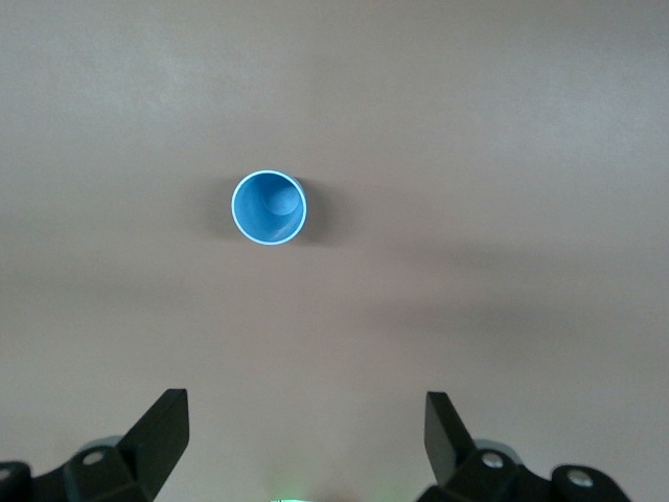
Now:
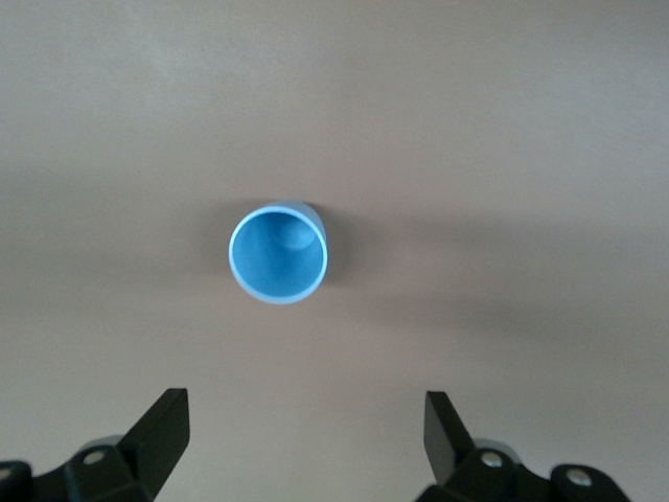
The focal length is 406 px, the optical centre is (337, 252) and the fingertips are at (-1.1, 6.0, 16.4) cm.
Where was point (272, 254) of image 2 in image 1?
[264, 215]
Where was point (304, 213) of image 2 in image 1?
[292, 178]
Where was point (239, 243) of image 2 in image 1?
[239, 198]
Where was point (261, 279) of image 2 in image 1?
[257, 230]
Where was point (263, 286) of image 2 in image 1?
[259, 235]
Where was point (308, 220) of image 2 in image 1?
[295, 183]
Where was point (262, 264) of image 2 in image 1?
[257, 220]
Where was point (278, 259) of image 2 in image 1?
[269, 220]
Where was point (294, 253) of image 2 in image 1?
[281, 216]
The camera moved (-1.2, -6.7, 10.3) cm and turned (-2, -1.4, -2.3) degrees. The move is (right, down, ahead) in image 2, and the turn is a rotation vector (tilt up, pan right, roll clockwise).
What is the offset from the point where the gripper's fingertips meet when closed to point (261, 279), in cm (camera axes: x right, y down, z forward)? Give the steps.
Same point in image 1: (257, 230)
Lens distortion: small
Without the rotation = (257, 230) rotated by (2, 1.4, 2.3) degrees = (268, 213)
Parallax in y = 213 - 279 = -66 px
Pixels from centre = 213 - 252 = -39 px
Depth = (focal length × move down - pixels from centre × move ahead) / parallax = (406 × (-6.7) - (-39) × 10.3) / (-66) = (-2720.2 - (-401.7)) / (-66) = -2318.5 / (-66) = 35.1 cm
Right of the camera = (x - centre x) × depth / focal length = (261 - 337) × 35.1 / 406 = -6.6 cm
Down from the camera = (y - centre y) × depth / focal length = (279 - 252) × 35.1 / 406 = 2.3 cm
Offset = (right, down, depth) - fingertips = (-6.6, 2.3, 35.1) - (-1.1, 6.0, 16.4) = (-5.5, -3.7, 18.7) cm
Would the fingertips close on that exact spot? no
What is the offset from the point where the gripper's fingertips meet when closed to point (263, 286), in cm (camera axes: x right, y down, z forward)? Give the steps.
Same point in image 1: (259, 235)
Lens distortion: small
Without the rotation = (259, 235) rotated by (2, 1.4, 2.3) degrees = (270, 218)
Parallax in y = 218 - 286 = -68 px
Pixels from centre = 218 - 252 = -34 px
Depth = (focal length × move down - pixels from centre × move ahead) / parallax = (406 × (-6.7) - (-34) × 10.3) / (-68) = (-2720.2 - (-350.2)) / (-68) = -2370 / (-68) = 34.9 cm
Right of the camera = (x - centre x) × depth / focal length = (263 - 337) × 34.9 / 406 = -6.4 cm
Down from the camera = (y - centre y) × depth / focal length = (286 - 252) × 34.9 / 406 = 2.9 cm
Offset = (right, down, depth) - fingertips = (-6.4, 2.9, 34.9) - (-1.1, 6.0, 16.4) = (-5.3, -3.1, 18.5) cm
Would the fingertips close on that exact spot? no
